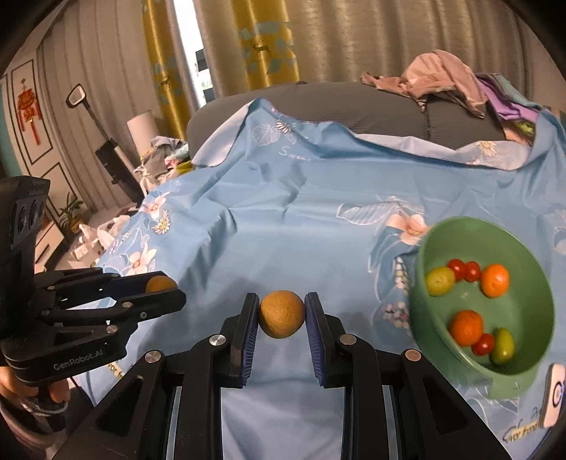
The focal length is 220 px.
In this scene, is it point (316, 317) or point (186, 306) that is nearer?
point (316, 317)

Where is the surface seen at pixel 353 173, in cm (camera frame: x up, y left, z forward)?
(15.7, -16.2, 45.5)

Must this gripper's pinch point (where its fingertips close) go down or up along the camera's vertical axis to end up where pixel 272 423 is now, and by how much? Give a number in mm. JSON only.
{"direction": "down", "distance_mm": 124}

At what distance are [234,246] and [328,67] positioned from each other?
90.1 centimetres

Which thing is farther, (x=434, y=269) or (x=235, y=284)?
(x=235, y=284)

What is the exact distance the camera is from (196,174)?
580 mm

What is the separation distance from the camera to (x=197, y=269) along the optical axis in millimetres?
294

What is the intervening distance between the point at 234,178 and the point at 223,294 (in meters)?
0.332

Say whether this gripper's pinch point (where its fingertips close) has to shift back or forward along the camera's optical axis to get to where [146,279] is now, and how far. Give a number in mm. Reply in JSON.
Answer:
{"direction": "forward", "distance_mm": 21}

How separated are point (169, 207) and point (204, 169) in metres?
0.217

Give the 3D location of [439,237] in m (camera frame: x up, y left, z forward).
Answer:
(0.006, -0.185, 0.208)

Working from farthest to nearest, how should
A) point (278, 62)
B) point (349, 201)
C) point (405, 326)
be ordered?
point (278, 62)
point (349, 201)
point (405, 326)

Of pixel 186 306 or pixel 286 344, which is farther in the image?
pixel 186 306

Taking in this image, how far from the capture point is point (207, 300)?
276 mm

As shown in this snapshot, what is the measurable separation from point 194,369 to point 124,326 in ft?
0.226

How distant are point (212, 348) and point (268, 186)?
0.368 meters

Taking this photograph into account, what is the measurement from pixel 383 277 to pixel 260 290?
0.159m

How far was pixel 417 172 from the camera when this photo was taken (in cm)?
41.7

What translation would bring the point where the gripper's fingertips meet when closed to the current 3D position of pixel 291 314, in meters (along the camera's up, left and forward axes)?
(0.001, -0.004, -0.025)

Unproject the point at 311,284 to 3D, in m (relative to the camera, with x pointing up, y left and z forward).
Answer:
(-0.053, -0.037, 0.271)

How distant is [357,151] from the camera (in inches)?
19.81

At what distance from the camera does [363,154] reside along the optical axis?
1.653 feet

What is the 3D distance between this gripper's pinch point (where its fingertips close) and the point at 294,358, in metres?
0.112

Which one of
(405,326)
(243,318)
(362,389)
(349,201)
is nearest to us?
(362,389)

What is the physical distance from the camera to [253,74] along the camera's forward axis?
0.804 meters

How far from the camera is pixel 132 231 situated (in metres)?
0.421

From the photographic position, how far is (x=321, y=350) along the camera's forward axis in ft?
0.250
